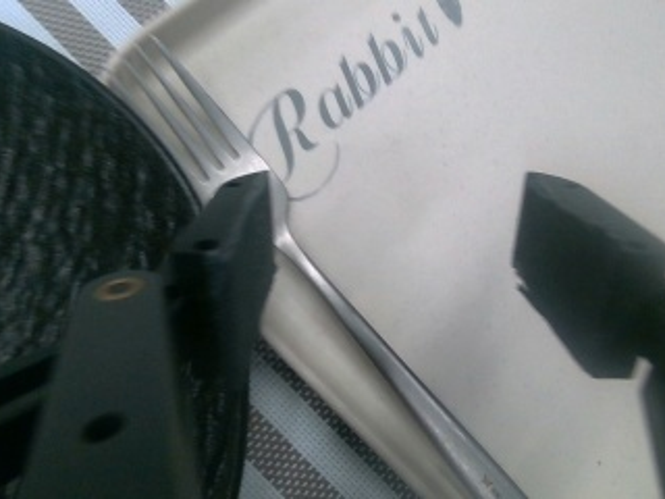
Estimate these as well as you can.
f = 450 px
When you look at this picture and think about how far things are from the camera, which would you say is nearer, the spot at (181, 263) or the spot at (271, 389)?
The spot at (181, 263).

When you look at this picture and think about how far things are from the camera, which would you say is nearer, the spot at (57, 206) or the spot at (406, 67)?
The spot at (57, 206).

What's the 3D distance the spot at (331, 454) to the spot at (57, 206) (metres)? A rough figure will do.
About 0.10 m.

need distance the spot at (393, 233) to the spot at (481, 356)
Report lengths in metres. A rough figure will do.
About 0.05 m.

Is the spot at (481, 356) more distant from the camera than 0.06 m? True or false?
True.

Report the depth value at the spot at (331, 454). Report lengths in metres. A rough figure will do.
About 0.13 m.

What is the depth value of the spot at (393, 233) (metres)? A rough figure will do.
About 0.14 m.

